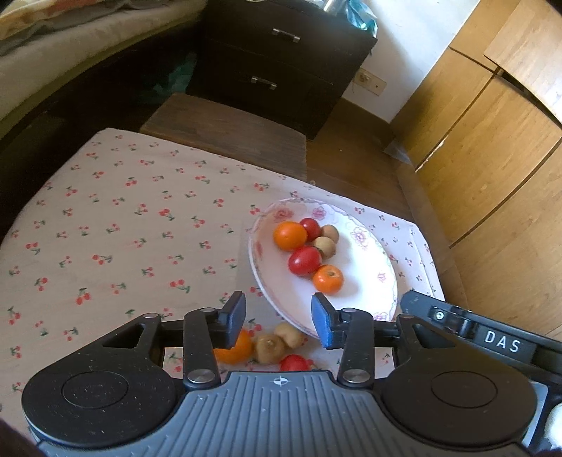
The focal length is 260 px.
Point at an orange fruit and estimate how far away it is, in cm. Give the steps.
Location: (289, 235)
Opposite edges: (275, 243), (304, 227)
Apparent size = sqrt((304 - 275)**2 + (243 - 227)**2) = 33 px
True size ~ 3.6 cm
Distance = focal length * true size / apparent size = 260 * 3.6 / 33 = 28.4 cm
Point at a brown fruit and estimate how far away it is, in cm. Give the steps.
Location: (325, 245)
Opposite edges: (318, 237), (332, 256)
Apparent size = sqrt((332 - 318)**2 + (256 - 237)**2) = 24 px
True size ~ 2.7 cm
Distance = focal length * true size / apparent size = 260 * 2.7 / 24 = 29.2 cm
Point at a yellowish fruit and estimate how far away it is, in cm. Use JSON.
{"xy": [291, 335], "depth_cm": 22.4}
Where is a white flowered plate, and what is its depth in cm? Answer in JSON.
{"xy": [369, 289], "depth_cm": 30.8}
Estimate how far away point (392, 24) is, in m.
0.859
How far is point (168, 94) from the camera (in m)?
0.720
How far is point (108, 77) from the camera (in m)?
0.314
